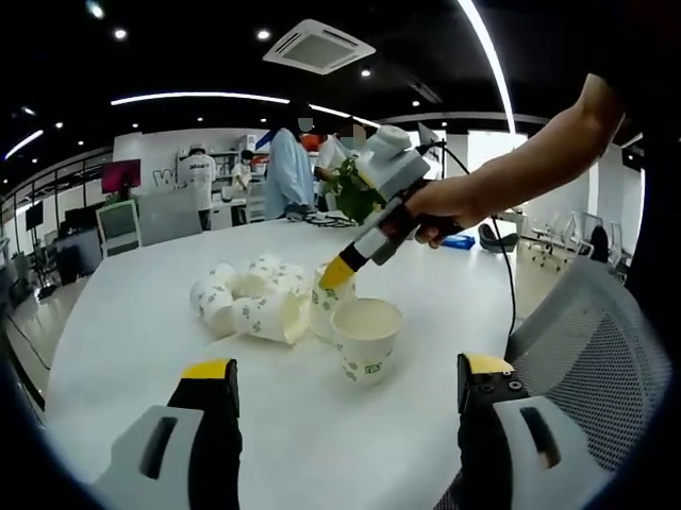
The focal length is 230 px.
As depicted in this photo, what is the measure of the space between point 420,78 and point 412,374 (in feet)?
14.385

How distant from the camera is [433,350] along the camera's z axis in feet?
0.903

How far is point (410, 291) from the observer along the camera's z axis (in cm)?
44.4

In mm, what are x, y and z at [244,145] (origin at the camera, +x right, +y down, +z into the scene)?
(-2542, -2733, 4725)

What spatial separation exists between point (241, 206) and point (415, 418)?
3172 mm

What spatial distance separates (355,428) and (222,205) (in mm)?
2972

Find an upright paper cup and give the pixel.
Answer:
(365, 338)

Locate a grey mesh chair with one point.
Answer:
(580, 350)

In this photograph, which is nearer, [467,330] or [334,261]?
[334,261]

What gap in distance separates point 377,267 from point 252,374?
0.411 metres

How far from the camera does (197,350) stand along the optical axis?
0.813ft

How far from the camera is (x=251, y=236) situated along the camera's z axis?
2.879 feet

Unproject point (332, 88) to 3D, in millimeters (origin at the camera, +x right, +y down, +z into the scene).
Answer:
(-267, -3273, 3555)

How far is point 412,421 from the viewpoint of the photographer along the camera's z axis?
6.76 inches

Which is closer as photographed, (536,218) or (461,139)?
(536,218)

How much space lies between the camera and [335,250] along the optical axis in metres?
0.706

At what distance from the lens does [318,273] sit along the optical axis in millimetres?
281

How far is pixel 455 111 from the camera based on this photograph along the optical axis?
4.045 m

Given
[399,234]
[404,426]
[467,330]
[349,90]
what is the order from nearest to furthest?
[404,426], [399,234], [467,330], [349,90]

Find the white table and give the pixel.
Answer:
(117, 350)
